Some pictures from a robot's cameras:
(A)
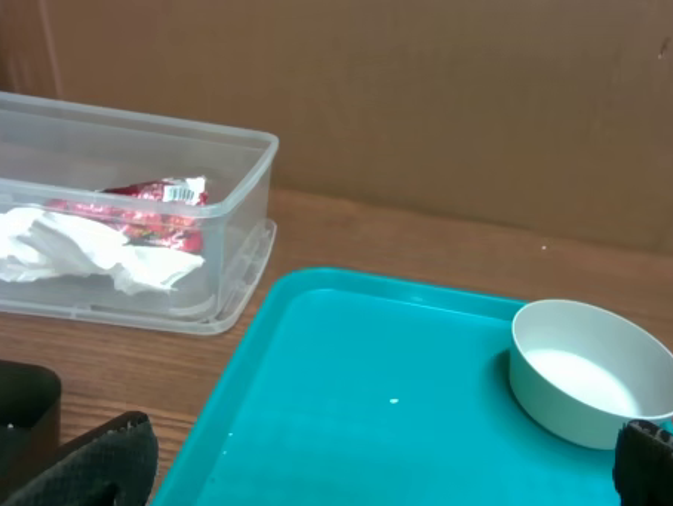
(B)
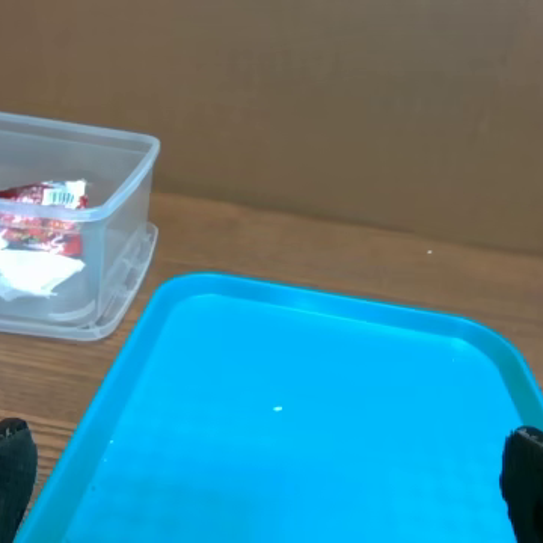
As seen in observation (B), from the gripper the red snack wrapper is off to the left.
